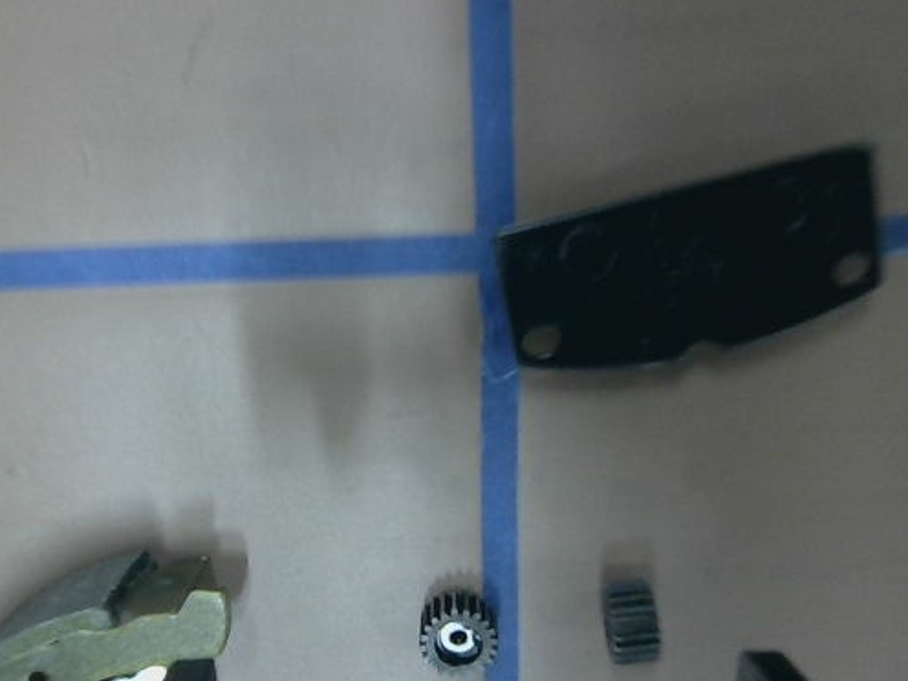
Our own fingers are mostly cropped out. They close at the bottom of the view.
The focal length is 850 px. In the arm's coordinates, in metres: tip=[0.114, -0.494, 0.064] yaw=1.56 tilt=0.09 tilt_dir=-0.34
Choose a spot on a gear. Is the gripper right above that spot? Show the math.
Gear: pixel (460, 634)
Going straight down, the gripper lands at: (460, 526)
Gap right in the picture ≈ -0.001 m
Gap up in the picture ≈ -0.030 m
Picture right, in the arm's axes = (cos(yaw), sin(yaw)) = (cos(1.56), sin(1.56)) = (0.011, 1.000)
Picture up, in the arm's axes = (-sin(yaw), cos(yaw)) = (-1.000, 0.011)
Move = gap right · picture right + gap up · picture up = -0.001 · (0.011, 1.000) + (-0.030) · (-1.000, 0.011) = (0.030, -0.001) m
New position = tip + move = (0.114, -0.494) + (0.030, -0.001) = (0.144, -0.495) m
Distance to move = √(0.030² + (-0.001)²) = 0.030 m
Lined up (within 0.02 m)? 0.030 ≥ 0.02, so no
